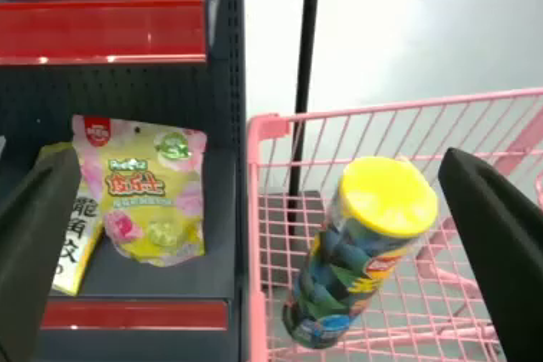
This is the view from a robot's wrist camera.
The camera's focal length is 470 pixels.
- Could a parallel gripper set to 100 mm close around the yellow lid?
- yep
- depth from camera for the yellow lid
[mm]
- 320 mm
